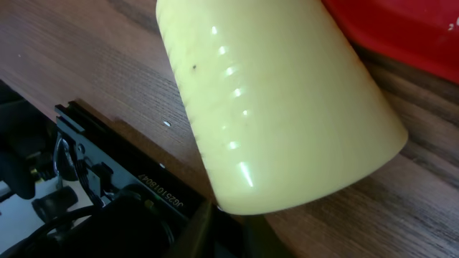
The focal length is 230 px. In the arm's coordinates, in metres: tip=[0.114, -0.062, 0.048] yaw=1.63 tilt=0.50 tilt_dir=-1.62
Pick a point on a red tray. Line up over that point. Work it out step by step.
Red tray: pixel (407, 29)
Spot straight below the gripper: (275, 150)
Gap right in the image ≈ 0.049 m
Gap up in the image ≈ 0.070 m
Image right, in the arm's axes = (cos(yaw), sin(yaw)) = (cos(1.63), sin(1.63)) = (-0.059, 0.998)
Image up, in the arm's axes = (-sin(yaw), cos(yaw)) = (-0.998, -0.059)
Move = gap right × image right + gap up × image up = 0.049 × (-0.059, 0.998) + 0.070 × (-0.998, -0.059) = (-0.073, 0.045) m
Goal = tip + move = (0.114, -0.062) + (-0.073, 0.045) = (0.041, -0.017) m
Length of the move = √((-0.073)² + 0.045²) = 0.086 m
Lined up before moving (within 0.02 m)? 0.086 ≥ 0.02, so no
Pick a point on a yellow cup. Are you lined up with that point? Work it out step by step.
Yellow cup: pixel (298, 130)
Spot straight below the gripper: (275, 150)
Gap right in the image ≈ 0.022 m
Gap up in the image ≈ 0.039 m
Image right, in the arm's axes = (cos(yaw), sin(yaw)) = (cos(1.63), sin(1.63)) = (-0.059, 0.998)
Image up, in the arm's axes = (-sin(yaw), cos(yaw)) = (-0.998, -0.059)
Move = gap right × image right + gap up × image up = 0.022 × (-0.059, 0.998) + 0.039 × (-0.998, -0.059) = (-0.040, 0.020) m
Goal = tip + move = (0.114, -0.062) + (-0.040, 0.020) = (0.074, -0.042) m
Length of the move = √((-0.040)² + 0.020²) = 0.045 m
Lined up (within 0.02 m)? 0.045 ≥ 0.02, so no
